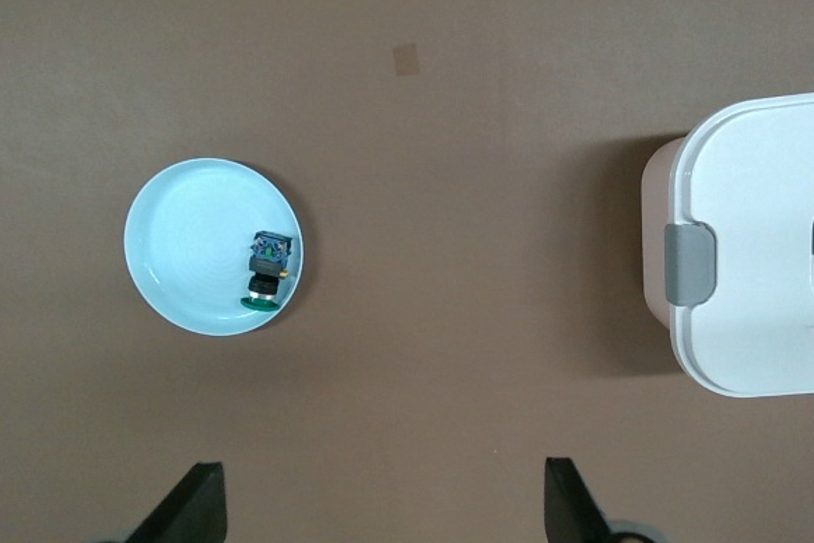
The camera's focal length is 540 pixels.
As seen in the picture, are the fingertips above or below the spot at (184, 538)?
Above.

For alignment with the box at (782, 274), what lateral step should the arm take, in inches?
Right by 11.4 in.

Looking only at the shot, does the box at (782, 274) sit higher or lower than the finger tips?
Higher.

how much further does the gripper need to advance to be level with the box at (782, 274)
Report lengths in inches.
10.2 in.

